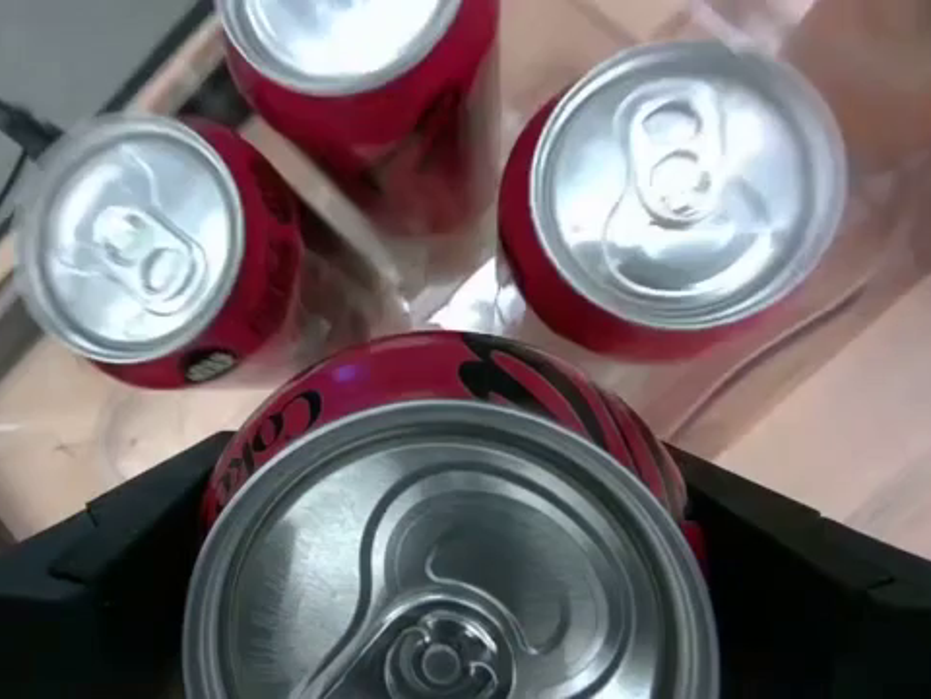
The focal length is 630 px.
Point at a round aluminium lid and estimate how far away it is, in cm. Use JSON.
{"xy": [130, 235], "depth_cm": 13.4}
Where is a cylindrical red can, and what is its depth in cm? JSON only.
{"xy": [169, 268], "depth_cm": 13.4}
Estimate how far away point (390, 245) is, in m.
0.258
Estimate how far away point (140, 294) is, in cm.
13.4
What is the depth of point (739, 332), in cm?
12.5
